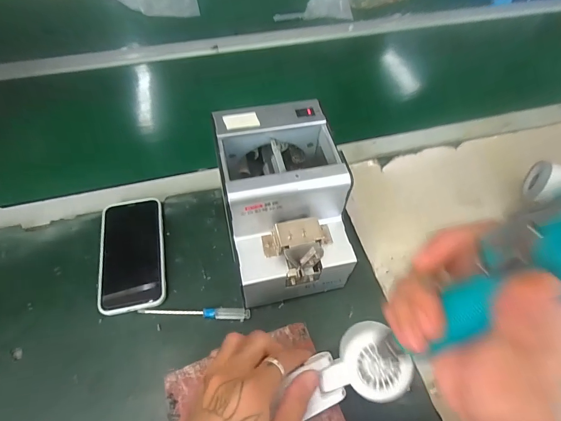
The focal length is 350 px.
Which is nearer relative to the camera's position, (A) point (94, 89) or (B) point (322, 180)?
(B) point (322, 180)

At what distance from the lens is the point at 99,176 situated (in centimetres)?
86.0

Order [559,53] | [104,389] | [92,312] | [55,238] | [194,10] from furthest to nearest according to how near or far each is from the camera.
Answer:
[559,53] > [194,10] > [55,238] > [92,312] > [104,389]

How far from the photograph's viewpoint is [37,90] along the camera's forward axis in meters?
0.74

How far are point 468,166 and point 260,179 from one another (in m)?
0.38

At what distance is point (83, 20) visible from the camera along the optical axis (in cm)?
82.0

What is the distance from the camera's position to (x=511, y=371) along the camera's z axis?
16.3cm

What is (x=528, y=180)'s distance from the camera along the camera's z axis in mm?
509

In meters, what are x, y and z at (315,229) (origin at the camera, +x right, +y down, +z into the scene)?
(0.036, 0.019, 0.360)

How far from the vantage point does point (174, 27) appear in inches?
30.75

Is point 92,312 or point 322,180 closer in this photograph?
point 322,180

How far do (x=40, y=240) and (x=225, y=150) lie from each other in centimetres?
27.0

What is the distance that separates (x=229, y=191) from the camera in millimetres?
328

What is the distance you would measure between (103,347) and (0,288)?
0.15 meters

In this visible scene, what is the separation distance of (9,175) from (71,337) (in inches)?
16.73

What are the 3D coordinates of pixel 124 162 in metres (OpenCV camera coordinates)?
(-0.411, -0.129, 0.935)

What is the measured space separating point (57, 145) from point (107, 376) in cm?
59.2

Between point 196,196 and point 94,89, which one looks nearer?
point 196,196

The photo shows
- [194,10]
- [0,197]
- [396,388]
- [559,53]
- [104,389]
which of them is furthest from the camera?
[559,53]

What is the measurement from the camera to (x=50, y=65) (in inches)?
28.72

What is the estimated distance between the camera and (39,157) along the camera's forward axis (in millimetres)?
726

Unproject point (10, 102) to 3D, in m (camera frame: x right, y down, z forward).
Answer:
(-0.524, -0.210, 0.686)

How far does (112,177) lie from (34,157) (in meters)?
0.20
